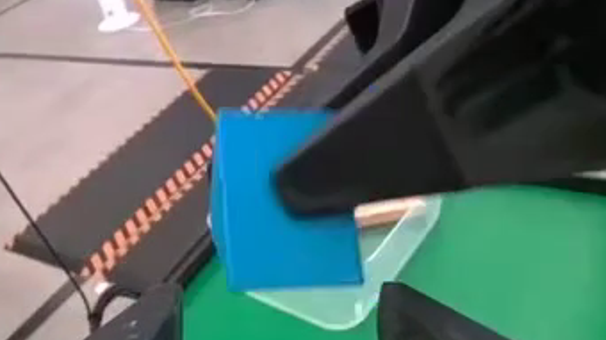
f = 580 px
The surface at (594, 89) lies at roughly 12cm from the camera.
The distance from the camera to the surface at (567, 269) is 47cm.
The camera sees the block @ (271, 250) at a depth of 12cm.
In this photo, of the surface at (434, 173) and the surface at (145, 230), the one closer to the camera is the surface at (434, 173).
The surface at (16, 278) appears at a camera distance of 195cm.
